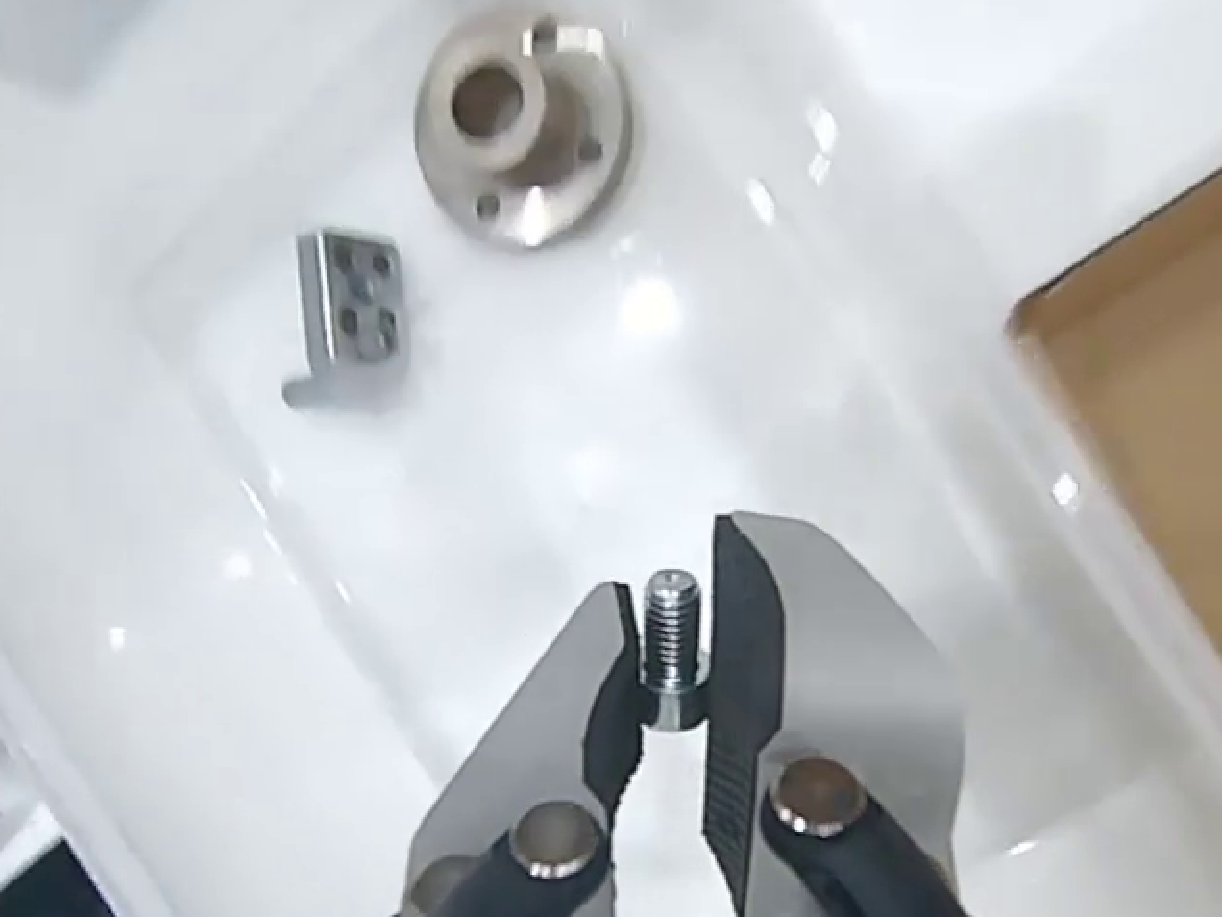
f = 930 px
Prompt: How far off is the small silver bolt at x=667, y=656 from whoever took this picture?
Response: About 11.7 centimetres.

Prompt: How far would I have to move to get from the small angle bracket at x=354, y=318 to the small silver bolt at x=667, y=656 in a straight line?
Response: Looks like 17.0 centimetres.

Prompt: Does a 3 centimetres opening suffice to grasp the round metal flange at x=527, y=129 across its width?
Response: no

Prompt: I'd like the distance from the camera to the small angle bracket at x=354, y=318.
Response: Somewhere near 24.2 centimetres.

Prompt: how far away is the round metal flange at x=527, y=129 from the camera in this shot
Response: It's 22.8 centimetres away.

